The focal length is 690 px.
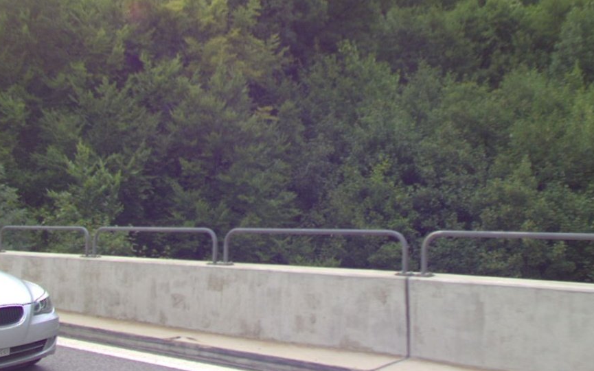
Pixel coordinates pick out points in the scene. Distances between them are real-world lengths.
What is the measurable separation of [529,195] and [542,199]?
201 centimetres

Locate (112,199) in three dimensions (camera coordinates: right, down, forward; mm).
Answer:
(-6037, 448, 22004)

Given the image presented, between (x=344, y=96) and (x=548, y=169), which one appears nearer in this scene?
(x=548, y=169)

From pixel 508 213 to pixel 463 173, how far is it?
18.8 feet

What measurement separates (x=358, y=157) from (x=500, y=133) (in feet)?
23.4

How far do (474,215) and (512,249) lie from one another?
7.03ft

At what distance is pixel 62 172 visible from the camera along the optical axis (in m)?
25.0

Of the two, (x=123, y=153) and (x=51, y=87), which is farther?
(x=51, y=87)

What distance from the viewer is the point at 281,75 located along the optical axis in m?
44.7

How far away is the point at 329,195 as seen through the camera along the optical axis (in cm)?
3519

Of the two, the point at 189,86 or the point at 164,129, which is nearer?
the point at 164,129

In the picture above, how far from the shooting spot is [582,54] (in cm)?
5416

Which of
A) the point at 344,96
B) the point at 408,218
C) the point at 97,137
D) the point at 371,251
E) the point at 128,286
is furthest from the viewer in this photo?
the point at 344,96

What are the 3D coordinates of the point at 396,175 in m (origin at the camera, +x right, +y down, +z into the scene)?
(4.79, -0.47, 34.05)

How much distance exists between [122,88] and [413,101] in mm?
16951

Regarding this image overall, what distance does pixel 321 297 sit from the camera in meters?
6.63

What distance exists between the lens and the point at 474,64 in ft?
190

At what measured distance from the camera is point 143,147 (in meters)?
25.2

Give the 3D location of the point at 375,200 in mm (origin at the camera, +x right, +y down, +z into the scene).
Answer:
(3566, 694, 31793)

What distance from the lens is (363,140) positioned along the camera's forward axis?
36.0 m

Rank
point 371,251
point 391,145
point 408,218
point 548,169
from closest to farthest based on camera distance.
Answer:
point 371,251 → point 548,169 → point 408,218 → point 391,145

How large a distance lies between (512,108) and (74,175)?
24.3m

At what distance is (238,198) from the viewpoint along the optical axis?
29.0 m
